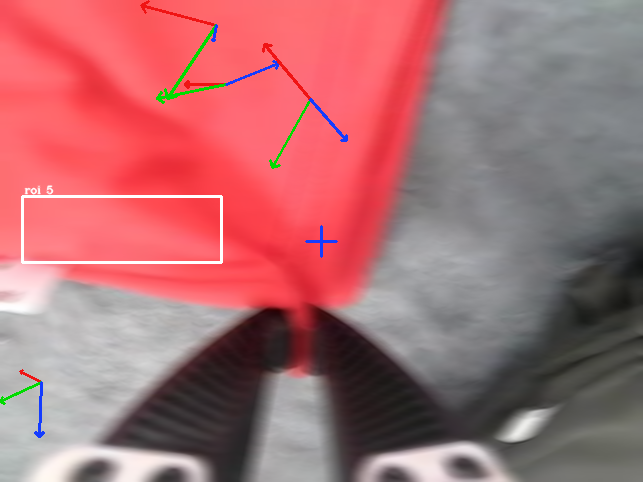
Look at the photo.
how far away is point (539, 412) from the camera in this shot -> about 0.139 meters
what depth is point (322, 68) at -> about 0.116 meters
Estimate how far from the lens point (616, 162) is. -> about 0.133 meters
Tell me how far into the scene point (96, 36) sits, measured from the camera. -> about 0.116 meters
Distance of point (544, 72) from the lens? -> about 0.121 meters
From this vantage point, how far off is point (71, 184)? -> about 0.131 meters
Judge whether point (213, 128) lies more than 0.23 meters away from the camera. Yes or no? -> no
